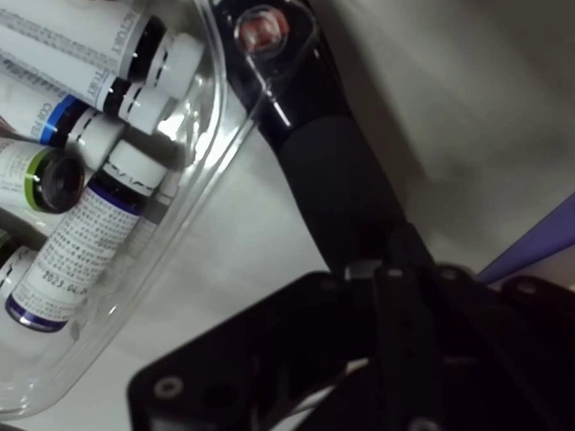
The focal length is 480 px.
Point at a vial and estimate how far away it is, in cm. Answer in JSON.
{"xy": [93, 231], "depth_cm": 18.3}
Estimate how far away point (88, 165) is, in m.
0.185
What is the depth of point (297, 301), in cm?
11.3
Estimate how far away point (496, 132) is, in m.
0.210
